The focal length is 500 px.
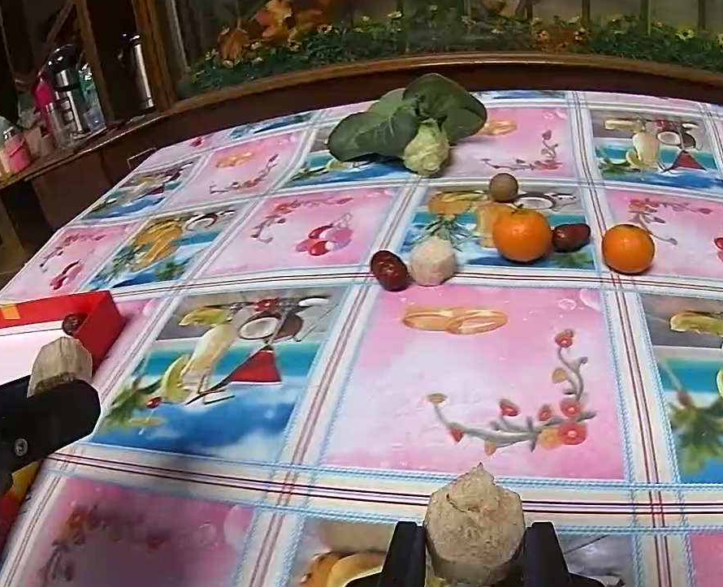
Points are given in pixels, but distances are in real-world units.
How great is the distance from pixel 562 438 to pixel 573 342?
0.062 metres

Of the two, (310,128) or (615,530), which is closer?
(615,530)

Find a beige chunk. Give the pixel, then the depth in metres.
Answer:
(431, 262), 0.279 metres

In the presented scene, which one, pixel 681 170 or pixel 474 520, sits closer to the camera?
pixel 474 520

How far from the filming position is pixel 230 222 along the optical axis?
43.3 cm

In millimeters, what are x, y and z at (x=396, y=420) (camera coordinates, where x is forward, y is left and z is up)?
(210, -14, -54)

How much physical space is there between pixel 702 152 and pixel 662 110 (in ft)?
0.219

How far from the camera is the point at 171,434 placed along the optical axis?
0.233m

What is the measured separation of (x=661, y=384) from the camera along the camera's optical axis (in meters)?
0.194

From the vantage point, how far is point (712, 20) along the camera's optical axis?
0.937m

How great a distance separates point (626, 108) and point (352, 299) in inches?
14.73

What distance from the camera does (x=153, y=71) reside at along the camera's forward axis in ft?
4.548

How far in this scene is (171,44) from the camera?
1366mm

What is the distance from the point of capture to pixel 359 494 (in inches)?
7.18

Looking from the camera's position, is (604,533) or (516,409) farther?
(516,409)

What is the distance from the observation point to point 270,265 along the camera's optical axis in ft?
1.135

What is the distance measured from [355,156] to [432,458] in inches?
14.23

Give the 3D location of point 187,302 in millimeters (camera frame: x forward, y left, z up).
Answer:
(333, 121, -1)

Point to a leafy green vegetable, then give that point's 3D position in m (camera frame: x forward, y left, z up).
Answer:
[413, 123], at (0.420, -0.039, 0.151)

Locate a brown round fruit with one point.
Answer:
[503,185]
